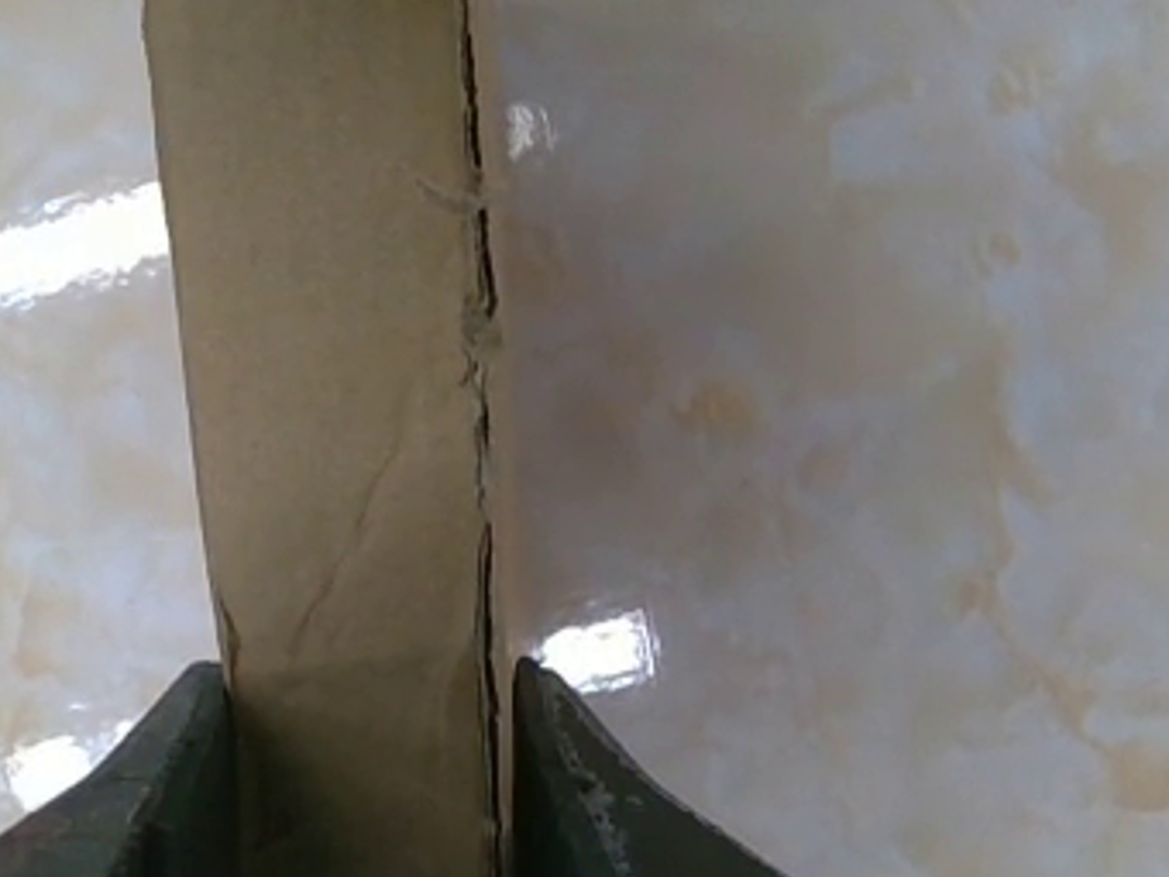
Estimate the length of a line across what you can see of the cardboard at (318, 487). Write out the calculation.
Physical size ≈ 2.8 cm
Edges: (201, 495), (489, 476)
Size in the image = √((489 - 201)² + (495 - 476)²) = 289 px
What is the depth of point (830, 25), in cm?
23.9
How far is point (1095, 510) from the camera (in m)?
0.252
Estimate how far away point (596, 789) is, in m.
0.103
